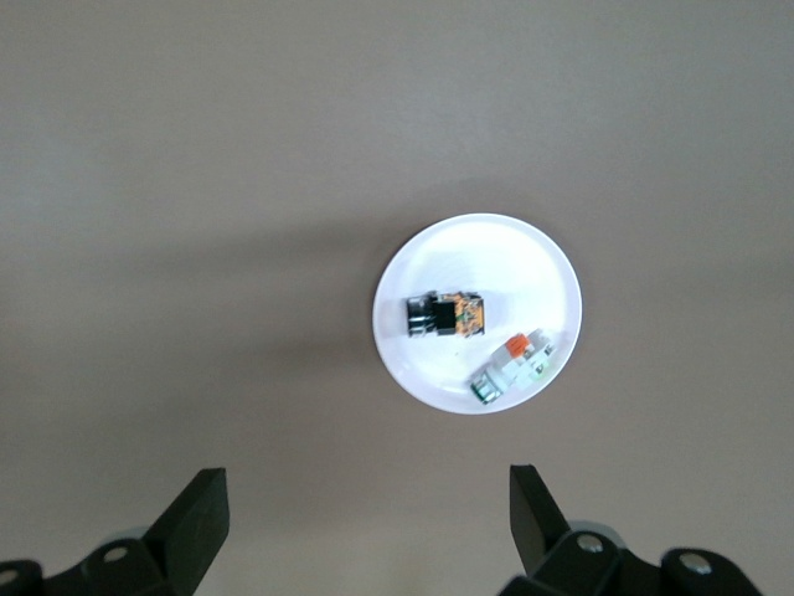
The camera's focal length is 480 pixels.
The straight-line distance between the gripper tips and the white plate seen at column 521, row 279 is 302 mm.
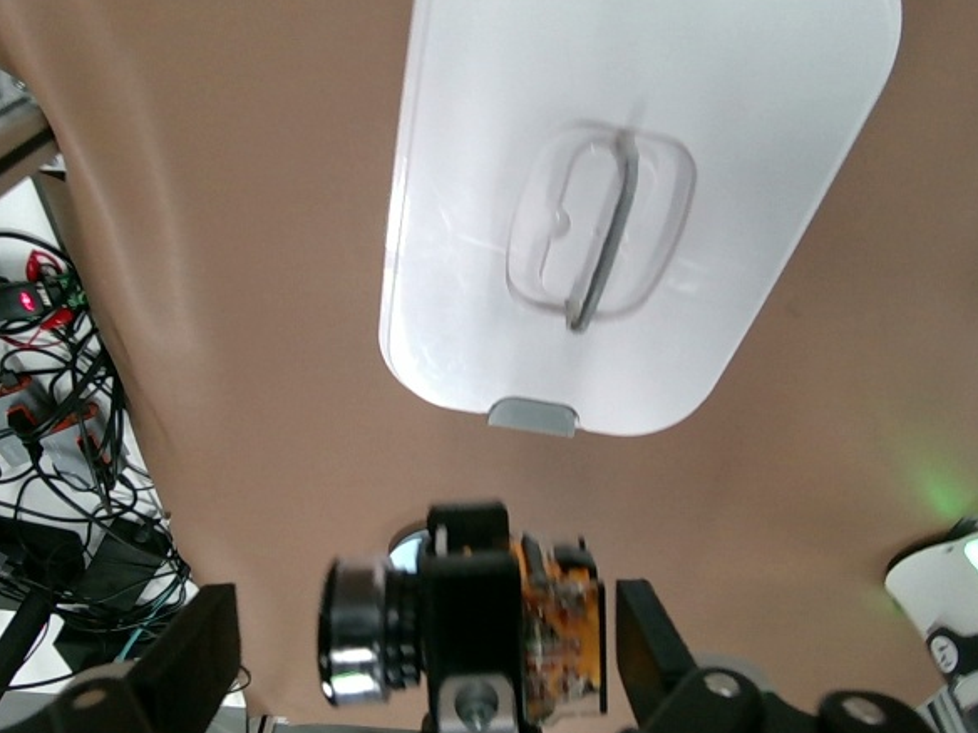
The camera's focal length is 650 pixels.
The straight-line distance between the gripper tips and the box seen at column 635, row 188 is 236 mm.
